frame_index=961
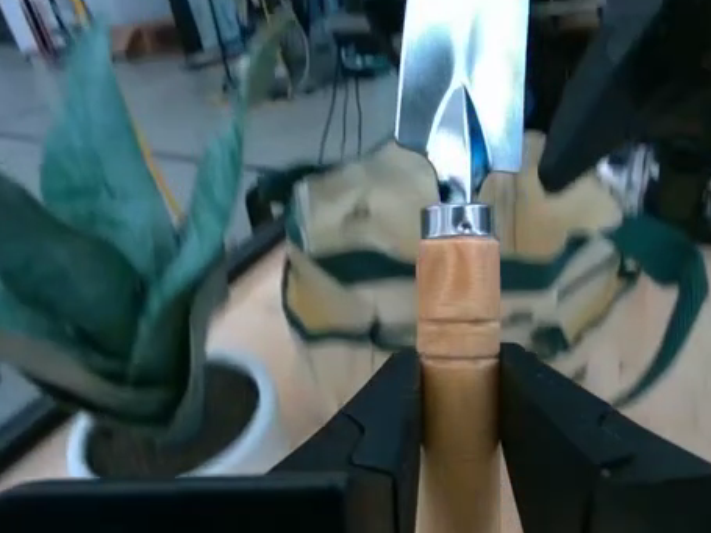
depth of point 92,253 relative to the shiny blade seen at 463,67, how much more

8.9 centimeters

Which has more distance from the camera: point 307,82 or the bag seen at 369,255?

point 307,82

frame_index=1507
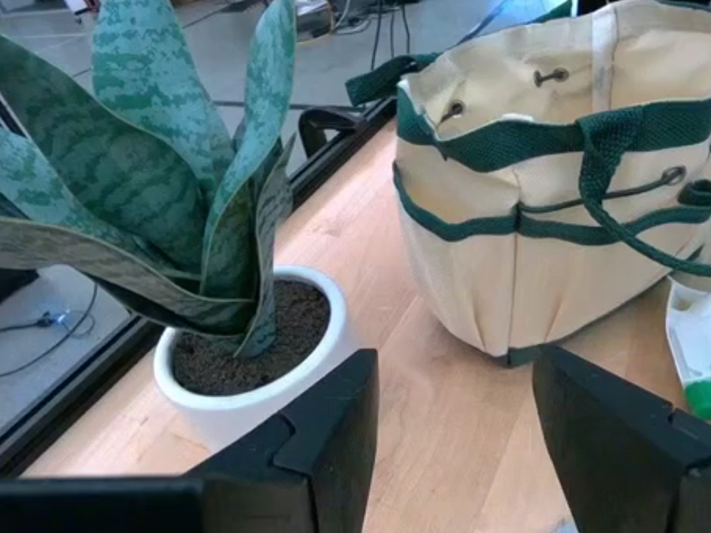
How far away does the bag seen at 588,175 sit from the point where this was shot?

18.7 centimeters

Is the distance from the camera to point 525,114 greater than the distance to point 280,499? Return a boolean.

true

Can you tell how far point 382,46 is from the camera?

350.9 centimeters

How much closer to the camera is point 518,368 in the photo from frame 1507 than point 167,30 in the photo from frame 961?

537.0 centimeters

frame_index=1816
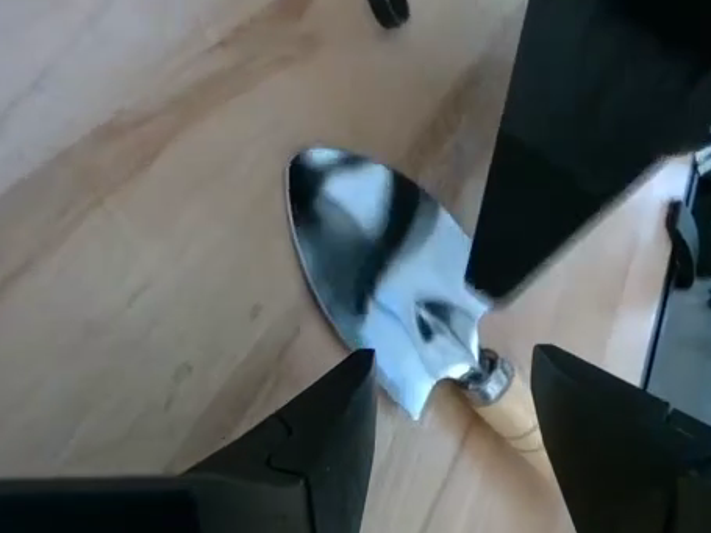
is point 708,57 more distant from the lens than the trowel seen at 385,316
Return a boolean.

false

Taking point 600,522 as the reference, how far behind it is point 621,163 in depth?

2.0 centimeters

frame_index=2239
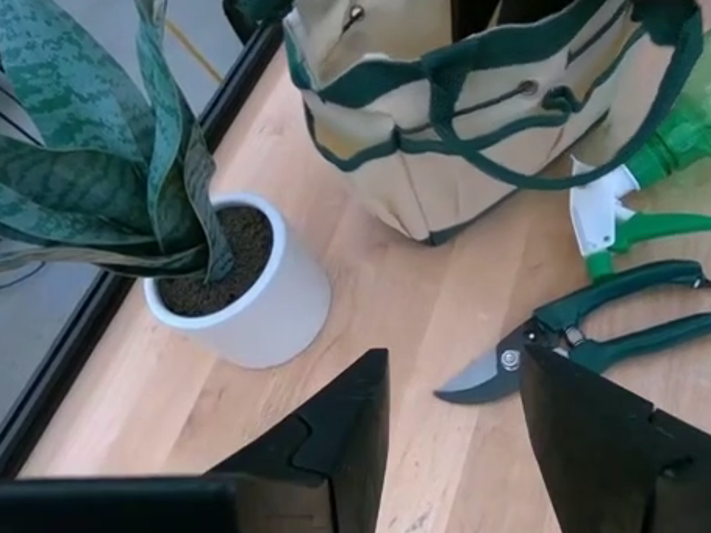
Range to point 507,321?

30.1 centimeters

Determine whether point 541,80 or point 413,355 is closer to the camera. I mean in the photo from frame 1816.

point 541,80

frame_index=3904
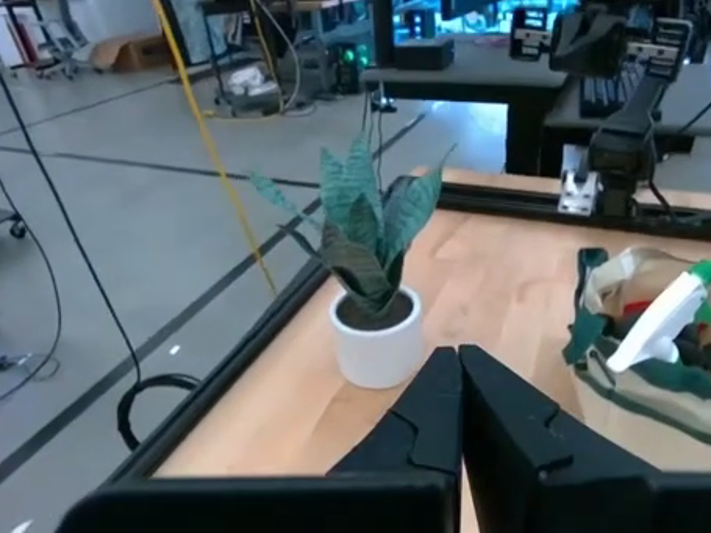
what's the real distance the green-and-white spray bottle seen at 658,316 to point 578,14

33.7 centimeters

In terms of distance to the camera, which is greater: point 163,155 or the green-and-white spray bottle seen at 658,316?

point 163,155

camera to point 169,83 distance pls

590.0 centimeters

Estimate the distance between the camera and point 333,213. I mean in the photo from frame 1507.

45.1 centimeters

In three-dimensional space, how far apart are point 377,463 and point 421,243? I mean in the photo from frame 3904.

72.6 centimeters

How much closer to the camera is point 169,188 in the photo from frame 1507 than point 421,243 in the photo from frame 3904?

58.7 centimeters

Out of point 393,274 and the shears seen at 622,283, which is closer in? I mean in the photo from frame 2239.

the shears seen at 622,283

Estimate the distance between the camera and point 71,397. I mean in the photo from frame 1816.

7.8 centimeters

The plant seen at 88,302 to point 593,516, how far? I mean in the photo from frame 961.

18.8 centimeters

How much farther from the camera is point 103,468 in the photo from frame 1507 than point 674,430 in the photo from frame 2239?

23.7 centimeters

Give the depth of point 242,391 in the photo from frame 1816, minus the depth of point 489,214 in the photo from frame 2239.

-24.8 centimeters

